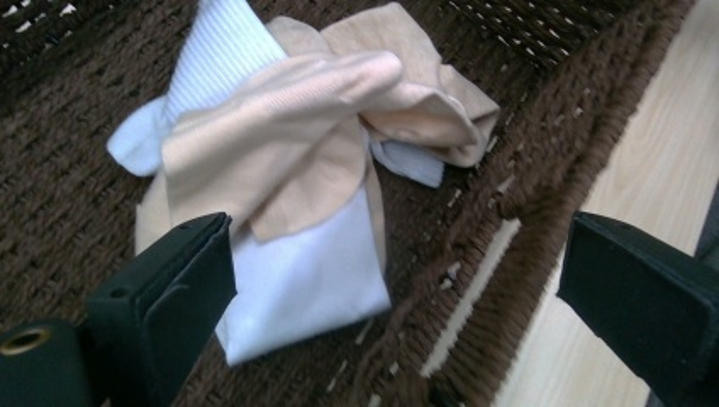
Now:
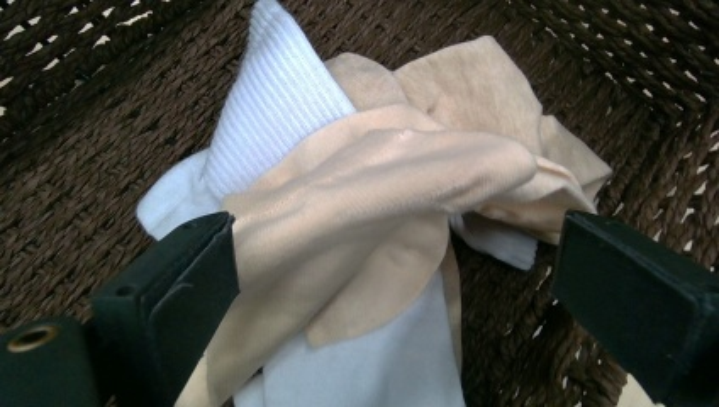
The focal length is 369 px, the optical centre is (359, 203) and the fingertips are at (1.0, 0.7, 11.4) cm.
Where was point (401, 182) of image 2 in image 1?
[309, 82]
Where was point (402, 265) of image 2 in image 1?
[330, 179]
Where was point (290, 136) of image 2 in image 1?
[235, 76]
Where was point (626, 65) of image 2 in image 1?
[511, 28]
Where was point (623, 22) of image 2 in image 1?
out of view
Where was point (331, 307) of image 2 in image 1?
[272, 206]
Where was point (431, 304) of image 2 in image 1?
[356, 209]
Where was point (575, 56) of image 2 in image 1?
[474, 24]
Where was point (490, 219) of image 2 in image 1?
[401, 142]
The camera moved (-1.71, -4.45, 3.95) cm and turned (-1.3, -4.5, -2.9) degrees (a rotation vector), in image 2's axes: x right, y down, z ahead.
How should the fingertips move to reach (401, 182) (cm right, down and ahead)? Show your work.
Match in image 1: (309, 82)
Lens distortion: small
With the camera's turn undone = (309, 82) rotated by (1.3, 4.5, 2.9) degrees = (344, 72)
Disparity in y = 72 − 182 = -110 px
Pixels from centre = 72 − 203 = -131 px
Depth = (focal length × move down − pixels from centre × move ahead) ÷ disparity = (369 × (-4.45) − (-131) × 3.95) ÷ (-110) = (-1642.05 − (-517.45)) ÷ (-110) = -1124.6 ÷ (-110) = 10.2 cm
Right of the camera = (x − centre x) × depth ÷ focal length = (401 − 359) × 10.2 ÷ 369 = 1.2 cm
Down from the camera = (y − centre y) × depth ÷ focal length = (182 − 203) × 10.2 ÷ 369 = -0.6 cm
Offset = (right, down, depth) − fingertips = (1.2, -0.6, 10.2) − (1.0, 0.7, 11.4) = (0.2, -1.3, -1.2) cm
Would the fingertips close on that exact spot? maybe
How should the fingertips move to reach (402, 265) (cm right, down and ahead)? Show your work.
Match in image 1: (330, 179)
Lens distortion: small
With the camera's turn undone = (330, 179) rotated by (1.3, 4.5, 2.9) degrees = (360, 170)
Disparity in y = 170 − 265 = -95 px
Pixels from centre = 170 − 203 = -33 px
Depth = (focal length × move down − pixels from centre × move ahead) ÷ disparity = (369 × (-4.45) − (-33) × 3.95) ÷ (-95) = (-1642.05 − (-130.35)) ÷ (-95) = -1511.7 ÷ (-95) = 15.9 cm
Right of the camera = (x − centre x) × depth ÷ focal length = (402 − 359) × 15.9 ÷ 369 = 1.9 cm
Down from the camera = (y − centre y) × depth ÷ focal length = (265 − 203) × 15.9 ÷ 369 = 2.7 cm
Offset = (right, down, depth) − fingertips = (1.9, 2.7, 15.9) − (1.0, 0.7, 11.4) = (0.9, 2.0, 4.5) cm
Would the fingertips close on that exact spot? no
